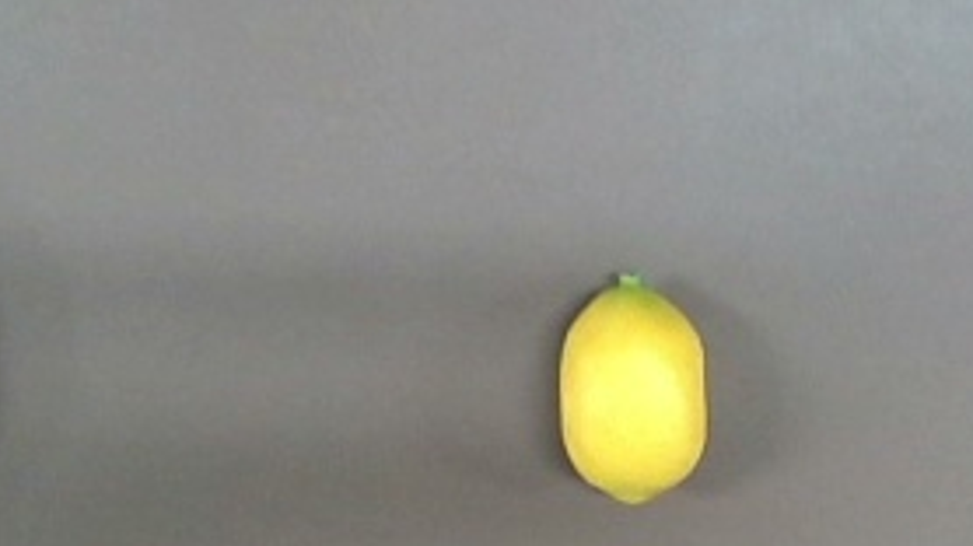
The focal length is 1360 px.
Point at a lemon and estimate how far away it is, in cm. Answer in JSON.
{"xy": [635, 393], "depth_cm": 53.0}
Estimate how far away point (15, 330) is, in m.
0.59
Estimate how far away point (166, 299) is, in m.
0.59
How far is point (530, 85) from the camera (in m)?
0.57
